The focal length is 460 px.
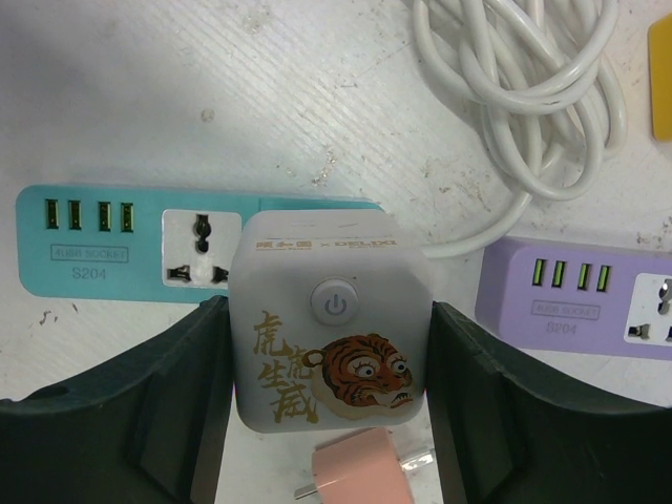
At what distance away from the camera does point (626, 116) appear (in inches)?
8.72

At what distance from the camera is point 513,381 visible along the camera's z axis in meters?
0.078

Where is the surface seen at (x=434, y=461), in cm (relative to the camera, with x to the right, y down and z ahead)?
(5.5, 11.7, 25.3)

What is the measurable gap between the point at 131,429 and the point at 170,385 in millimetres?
16

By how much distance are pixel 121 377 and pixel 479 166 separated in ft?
0.637

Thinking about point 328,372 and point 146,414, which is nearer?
point 146,414

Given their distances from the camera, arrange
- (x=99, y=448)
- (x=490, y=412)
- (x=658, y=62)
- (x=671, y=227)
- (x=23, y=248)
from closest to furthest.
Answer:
1. (x=99, y=448)
2. (x=490, y=412)
3. (x=23, y=248)
4. (x=658, y=62)
5. (x=671, y=227)

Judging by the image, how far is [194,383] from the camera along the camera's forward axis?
10.1 centimetres

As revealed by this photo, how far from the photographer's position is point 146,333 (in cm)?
23.3

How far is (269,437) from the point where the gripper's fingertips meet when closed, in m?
0.131

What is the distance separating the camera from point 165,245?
0.196 meters

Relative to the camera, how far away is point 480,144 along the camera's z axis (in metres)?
0.225

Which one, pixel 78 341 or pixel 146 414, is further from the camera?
pixel 78 341

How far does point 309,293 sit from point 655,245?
212mm

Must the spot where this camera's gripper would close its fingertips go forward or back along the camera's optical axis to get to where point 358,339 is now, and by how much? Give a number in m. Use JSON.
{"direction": "back", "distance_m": 0.024}

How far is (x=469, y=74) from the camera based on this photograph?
0.631 feet

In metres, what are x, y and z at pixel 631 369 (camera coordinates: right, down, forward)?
(0.164, 0.065, 0.250)

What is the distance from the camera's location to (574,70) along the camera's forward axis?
17.8cm

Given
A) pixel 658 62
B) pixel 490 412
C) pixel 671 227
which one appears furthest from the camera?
pixel 671 227

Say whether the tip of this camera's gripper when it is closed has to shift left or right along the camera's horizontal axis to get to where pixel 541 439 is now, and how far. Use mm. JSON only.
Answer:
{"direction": "right", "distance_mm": 31}

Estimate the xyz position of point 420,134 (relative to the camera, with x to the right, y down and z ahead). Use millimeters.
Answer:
(42, -57, 223)

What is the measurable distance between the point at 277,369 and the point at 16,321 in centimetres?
17.8

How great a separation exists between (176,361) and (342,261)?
5.0cm

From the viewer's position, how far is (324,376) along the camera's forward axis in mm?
127

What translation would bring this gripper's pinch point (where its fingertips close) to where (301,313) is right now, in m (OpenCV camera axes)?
(-0.007, -0.001, -0.025)

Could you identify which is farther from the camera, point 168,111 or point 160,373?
point 168,111

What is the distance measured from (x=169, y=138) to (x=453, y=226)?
0.478 feet
